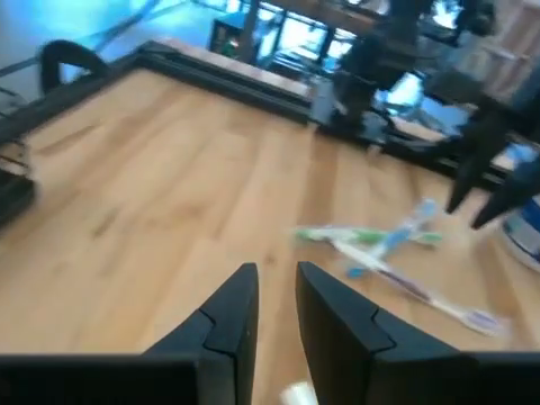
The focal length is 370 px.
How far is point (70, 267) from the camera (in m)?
0.29
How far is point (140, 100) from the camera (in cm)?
52.4
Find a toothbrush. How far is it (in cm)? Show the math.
Location: (480, 321)
Endpoints: (334, 247), (502, 332)
Size in pixels = √((502 − 334)² + (332 − 247)²) = 188 px
Physical size ≈ 18.5 cm
Depth = focal length × physical size ÷ size in pixels = 370 × 18.5 ÷ 188 = 36.4 cm
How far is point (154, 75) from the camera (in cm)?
59.9
